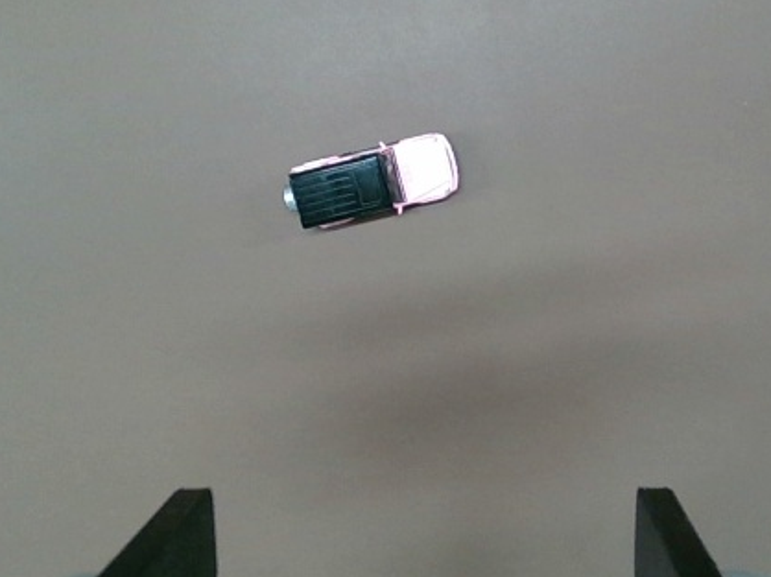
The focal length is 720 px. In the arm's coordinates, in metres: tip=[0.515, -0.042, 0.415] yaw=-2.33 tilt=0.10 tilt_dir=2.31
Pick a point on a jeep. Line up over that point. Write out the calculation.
Jeep: at (371, 185)
Where the gripper would land: (462, 214)
Offset right in the image ~ -0.068 m
Offset up in the image ~ 0.029 m
Image right, in the arm's axes = (cos(yaw), sin(yaw)) = (cos(-2.33), sin(-2.33)) = (-0.688, -0.725)
Image up, in the arm's axes = (-sin(yaw), cos(yaw)) = (0.725, -0.688)
Move = offset right * image right + offset up * image up = -0.068 * (-0.688, -0.725) + 0.029 * (0.725, -0.688) = (0.068, 0.029) m
Goal = tip + move = (0.515, -0.042) + (0.068, 0.029) = (0.583, -0.013) m
Length of the move = sqrt(0.068**2 + 0.029**2) = 0.074 m
Lined up to begin with (within 0.02 m)? 0.074 >= 0.02, so no
